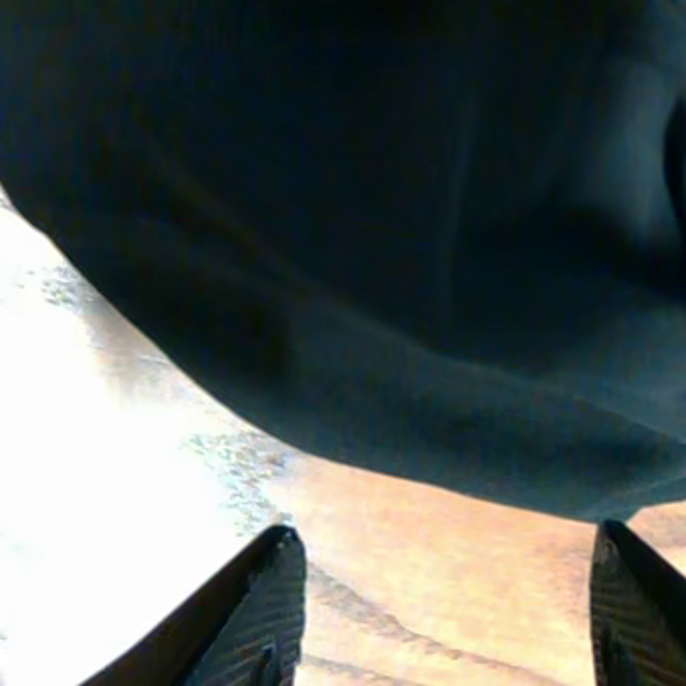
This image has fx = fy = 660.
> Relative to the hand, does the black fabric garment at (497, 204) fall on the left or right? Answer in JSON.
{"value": "right"}
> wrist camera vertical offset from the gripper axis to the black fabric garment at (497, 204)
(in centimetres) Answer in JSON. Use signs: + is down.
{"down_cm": -3}
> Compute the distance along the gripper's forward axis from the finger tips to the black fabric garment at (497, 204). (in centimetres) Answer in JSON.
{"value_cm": 6}
